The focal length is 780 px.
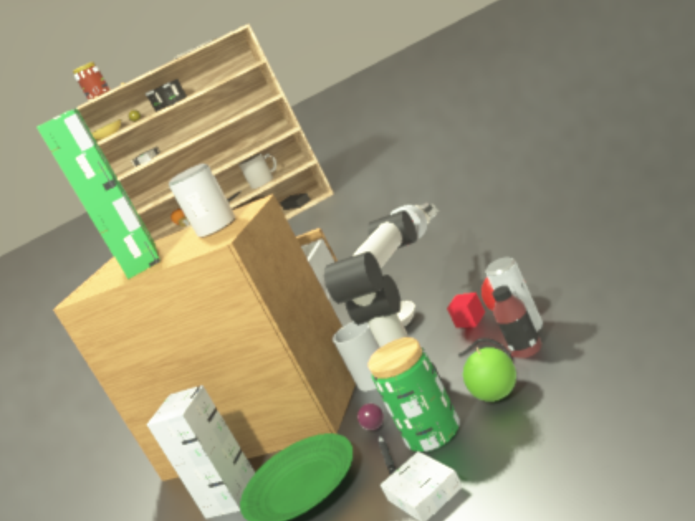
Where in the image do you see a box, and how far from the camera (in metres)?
[421, 487], 1.073 metres

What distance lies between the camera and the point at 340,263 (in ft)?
4.049

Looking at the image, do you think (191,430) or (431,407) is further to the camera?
(191,430)

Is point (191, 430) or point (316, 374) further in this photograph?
point (316, 374)

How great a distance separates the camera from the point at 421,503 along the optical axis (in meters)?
1.048

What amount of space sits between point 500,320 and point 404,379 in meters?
0.226

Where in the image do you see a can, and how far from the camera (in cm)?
(202, 200), 131.7 cm

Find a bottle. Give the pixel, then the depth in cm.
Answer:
(515, 323), 126.3 cm

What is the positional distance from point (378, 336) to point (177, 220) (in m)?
1.653

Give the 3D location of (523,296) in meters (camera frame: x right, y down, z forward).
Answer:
(0.295, 0.061, 1.312)

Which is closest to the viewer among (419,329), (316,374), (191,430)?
(191,430)

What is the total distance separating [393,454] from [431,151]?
1.675 metres

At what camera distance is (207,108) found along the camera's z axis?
111.12 inches

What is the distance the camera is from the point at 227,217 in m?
1.342

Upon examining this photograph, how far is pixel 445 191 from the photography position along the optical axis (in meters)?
2.257

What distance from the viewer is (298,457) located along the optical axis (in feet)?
4.334

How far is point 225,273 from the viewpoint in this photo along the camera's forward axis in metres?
1.256

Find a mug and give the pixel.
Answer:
[358,351]

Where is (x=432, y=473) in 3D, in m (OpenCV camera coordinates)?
(0.116, 0.288, 1.086)

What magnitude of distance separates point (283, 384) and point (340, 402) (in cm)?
12.5

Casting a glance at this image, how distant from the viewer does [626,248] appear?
4.761 feet
